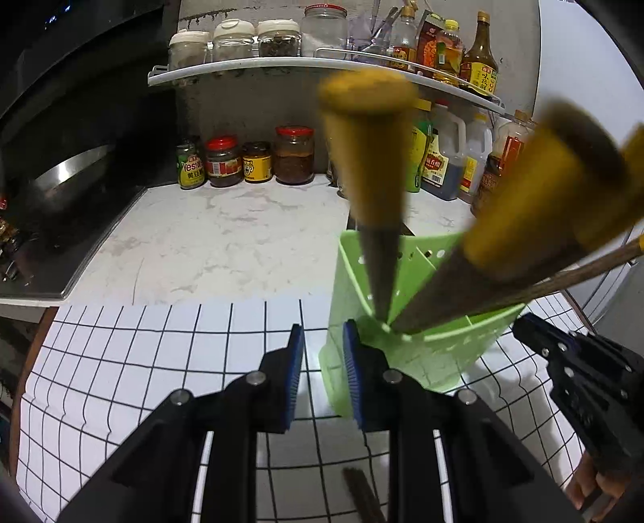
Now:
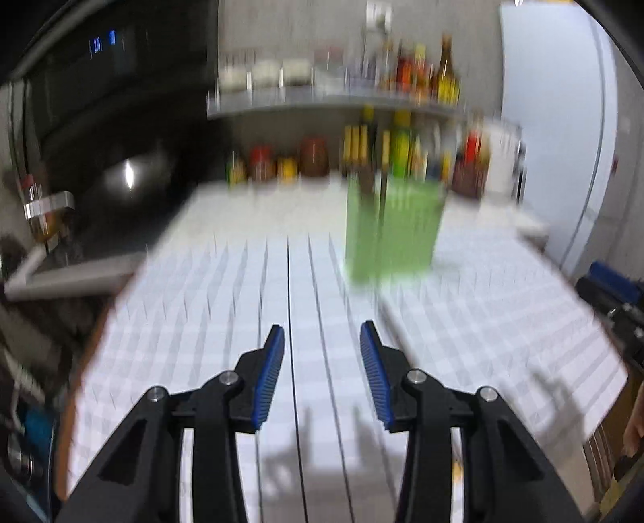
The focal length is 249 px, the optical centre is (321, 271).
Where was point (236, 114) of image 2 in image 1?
[192, 91]
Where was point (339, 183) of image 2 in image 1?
[325, 194]
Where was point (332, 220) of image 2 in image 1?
[312, 261]
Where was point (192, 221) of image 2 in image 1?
[122, 247]
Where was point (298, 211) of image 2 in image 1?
[261, 240]
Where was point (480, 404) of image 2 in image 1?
on the gripper
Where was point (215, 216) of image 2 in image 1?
[149, 240]
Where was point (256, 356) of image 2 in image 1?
on the gripper
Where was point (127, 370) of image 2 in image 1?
out of view
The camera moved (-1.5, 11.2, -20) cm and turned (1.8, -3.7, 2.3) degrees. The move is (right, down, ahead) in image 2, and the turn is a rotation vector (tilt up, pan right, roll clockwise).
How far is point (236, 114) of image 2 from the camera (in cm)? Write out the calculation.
Same point in image 1: (192, 91)
Lens distortion: too large to triangulate
Depth ~ 64.1 cm
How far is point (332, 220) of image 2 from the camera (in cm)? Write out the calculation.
Same point in image 1: (312, 261)
Lens distortion: small
Corrected for the turn = (312, 261) rotated by (-1.8, 3.7, -2.3) degrees = (328, 269)
Shift in y = 269 - 220 = 49 px
Pixels from centre = 269 - 271 = -2 px
Depth = (focal length * move down - pixels from centre * move ahead) / shift = (249 * 11.2 - (-2) * (-20)) / 49 = (2788.8 - 40) / 49 = 2748.8 / 49 = 56.1 cm
